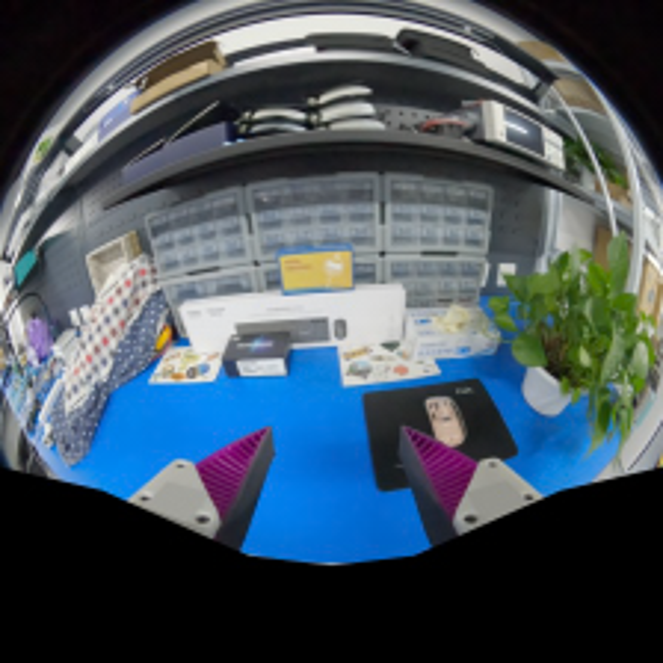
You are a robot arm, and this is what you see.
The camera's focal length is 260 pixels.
Prompt: Depth reading at pixel (202, 362)? Reply in plain English.
Response: About 59.7 cm.

Prompt: Depth reading at pixel (253, 256)? Reply in plain English.
Response: About 56.4 cm.

Prompt: Depth reading at pixel (214, 516)? Reply in plain English.
Response: About 6.4 cm.

Prompt: Depth reading at pixel (176, 401)? Reply in plain English.
Response: About 48.9 cm.

Prompt: Depth reading at pixel (412, 288)? Reply in plain English.
Response: About 62.0 cm.

Prompt: Depth reading at pixel (507, 427)? Reply in plain English.
Response: About 36.8 cm.

Prompt: the depth at pixel (152, 152)? Reply in plain English.
Response: It's about 34.9 cm away.

Prompt: distance pixel (214, 516) and pixel (253, 256)
Reply in plain English.
Response: Roughly 57.1 cm in a straight line.

